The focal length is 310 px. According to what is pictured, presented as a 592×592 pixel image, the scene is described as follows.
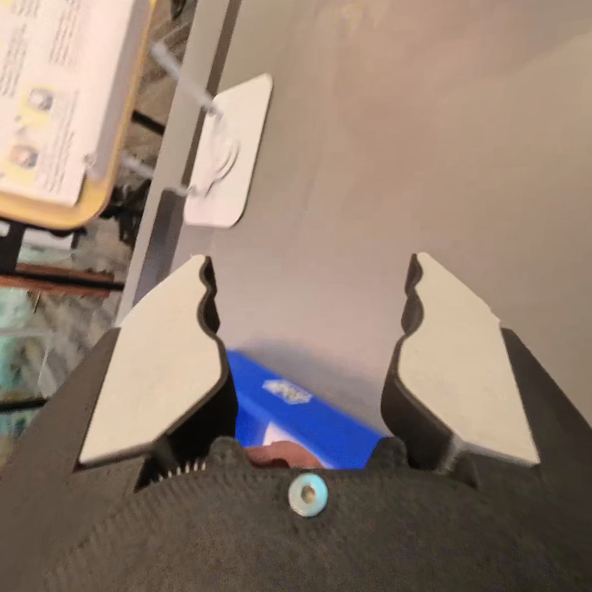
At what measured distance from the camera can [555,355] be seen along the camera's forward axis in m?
0.19

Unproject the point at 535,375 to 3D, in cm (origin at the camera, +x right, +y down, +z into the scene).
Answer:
(5.6, 1.8, 7.1)

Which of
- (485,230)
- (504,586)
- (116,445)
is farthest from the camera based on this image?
(485,230)

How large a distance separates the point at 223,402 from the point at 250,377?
25.1cm

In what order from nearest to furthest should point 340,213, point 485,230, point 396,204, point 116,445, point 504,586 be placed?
point 504,586 → point 116,445 → point 485,230 → point 396,204 → point 340,213

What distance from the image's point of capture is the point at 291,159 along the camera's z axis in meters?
0.38

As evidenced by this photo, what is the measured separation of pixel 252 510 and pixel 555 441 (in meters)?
0.06

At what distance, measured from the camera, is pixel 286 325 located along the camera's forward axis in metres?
0.36

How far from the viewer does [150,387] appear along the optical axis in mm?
73

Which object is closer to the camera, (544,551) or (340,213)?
(544,551)

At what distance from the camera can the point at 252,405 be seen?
0.26 m

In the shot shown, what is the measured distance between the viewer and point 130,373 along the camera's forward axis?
76 millimetres

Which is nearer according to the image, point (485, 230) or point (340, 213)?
point (485, 230)

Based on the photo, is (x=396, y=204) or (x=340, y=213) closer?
(x=396, y=204)

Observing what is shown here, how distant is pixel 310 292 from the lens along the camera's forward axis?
0.34 m

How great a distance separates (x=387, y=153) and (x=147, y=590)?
324mm

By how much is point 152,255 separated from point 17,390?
16.616 ft

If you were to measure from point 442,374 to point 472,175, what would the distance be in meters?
0.23

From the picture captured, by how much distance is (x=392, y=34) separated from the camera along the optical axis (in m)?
0.30

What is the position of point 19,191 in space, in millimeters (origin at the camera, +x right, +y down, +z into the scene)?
(-292, -114, 340)

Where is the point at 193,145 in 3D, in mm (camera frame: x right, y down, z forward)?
(-184, -279, 561)

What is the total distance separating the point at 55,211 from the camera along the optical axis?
0.35 metres

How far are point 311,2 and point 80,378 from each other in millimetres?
523
